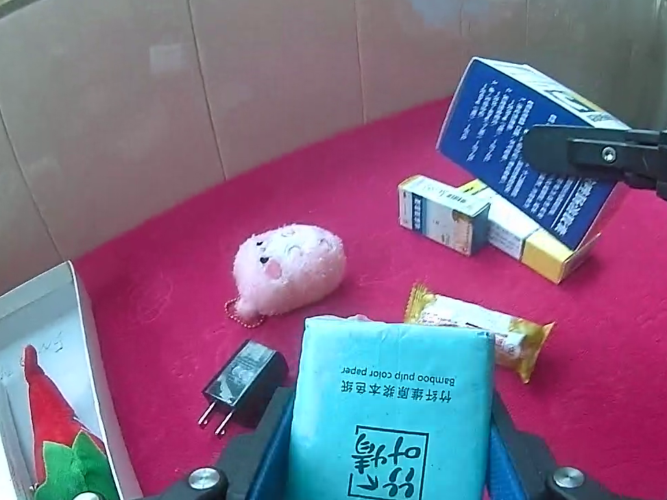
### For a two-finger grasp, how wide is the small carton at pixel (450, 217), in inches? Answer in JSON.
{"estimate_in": 1.7}

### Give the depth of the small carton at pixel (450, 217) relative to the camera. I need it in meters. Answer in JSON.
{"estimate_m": 0.295}

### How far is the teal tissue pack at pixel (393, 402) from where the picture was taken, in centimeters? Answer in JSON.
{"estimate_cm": 9.8}

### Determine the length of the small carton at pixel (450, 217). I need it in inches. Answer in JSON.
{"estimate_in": 2.8}

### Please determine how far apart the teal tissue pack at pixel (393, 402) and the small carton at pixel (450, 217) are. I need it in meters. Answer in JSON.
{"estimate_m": 0.216}

